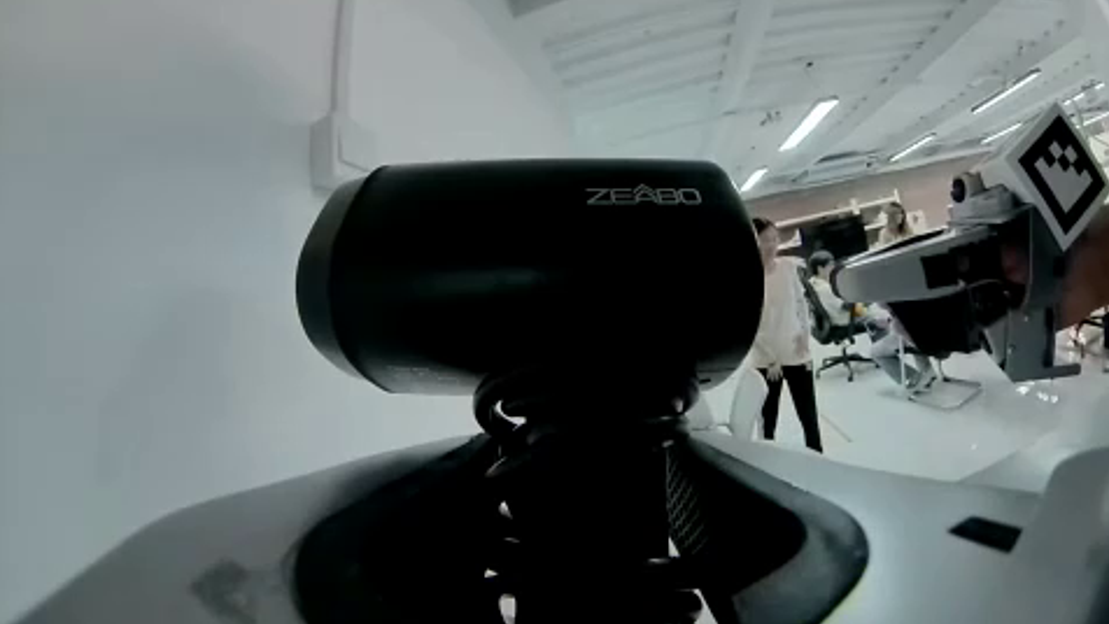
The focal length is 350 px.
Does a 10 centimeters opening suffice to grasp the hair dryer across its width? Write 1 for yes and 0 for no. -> 1
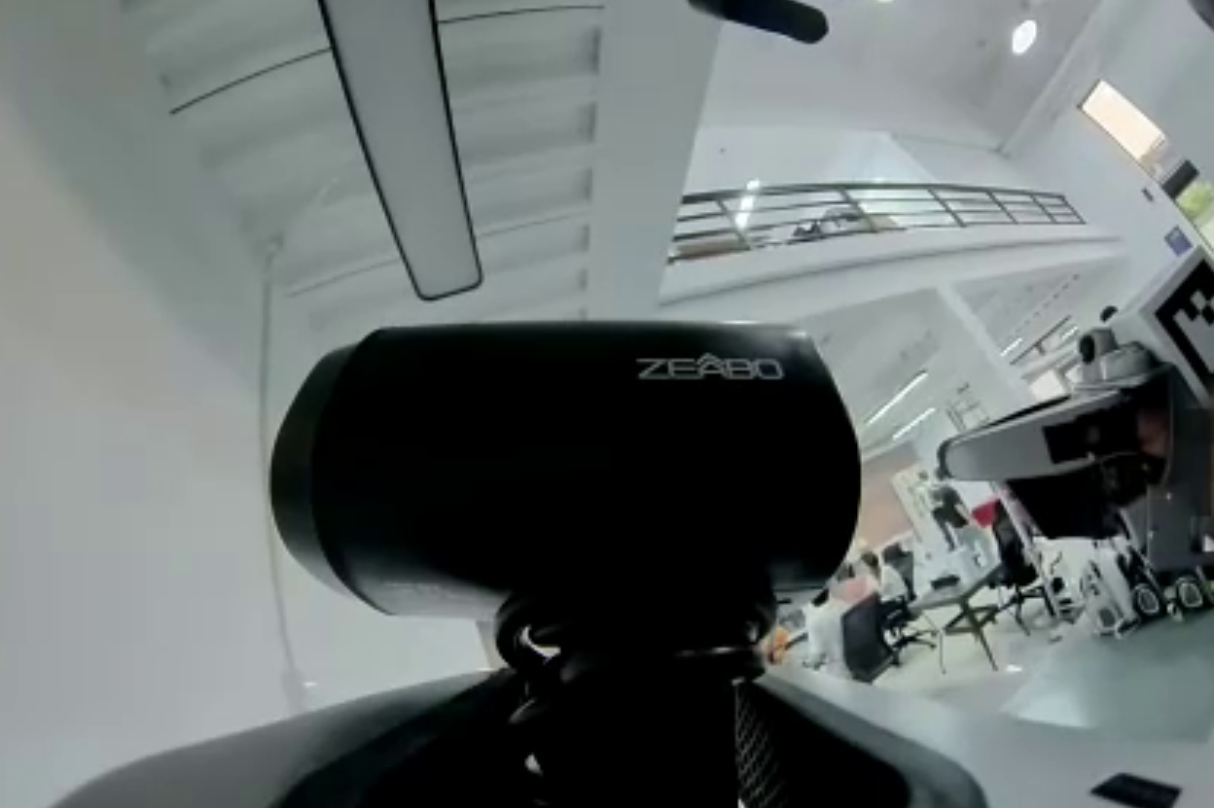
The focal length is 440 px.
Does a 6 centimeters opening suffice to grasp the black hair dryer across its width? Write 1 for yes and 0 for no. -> 0
